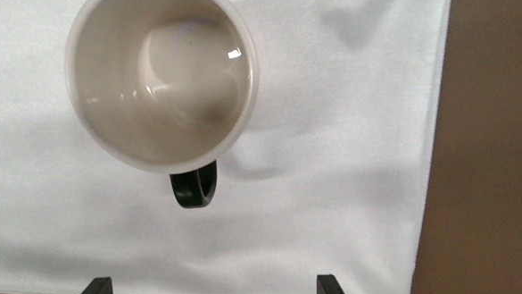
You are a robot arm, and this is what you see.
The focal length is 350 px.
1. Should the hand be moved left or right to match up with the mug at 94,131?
Left, that's it.
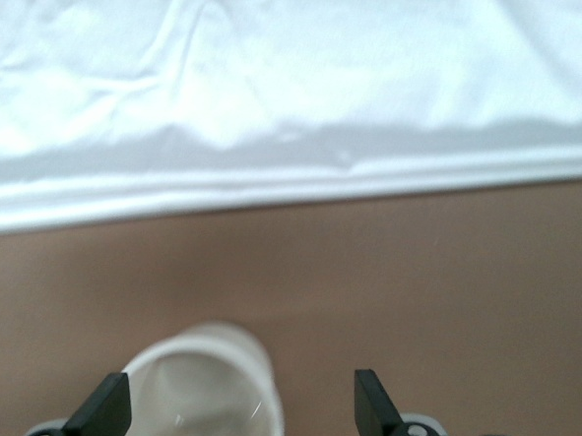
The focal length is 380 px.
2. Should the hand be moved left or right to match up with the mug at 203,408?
Left, that's it.
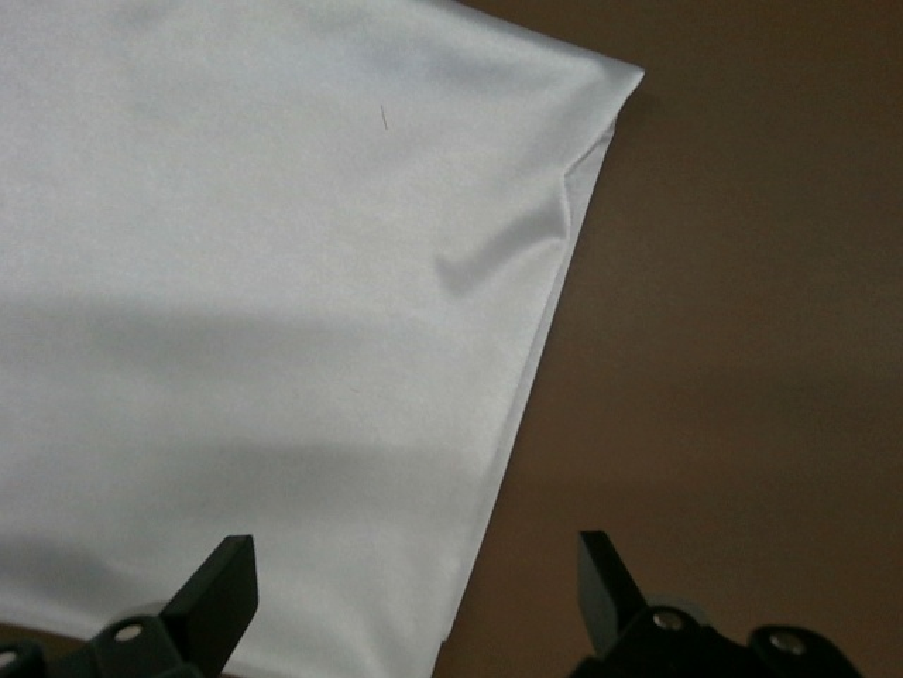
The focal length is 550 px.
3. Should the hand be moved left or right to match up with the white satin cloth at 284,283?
Left, that's it.
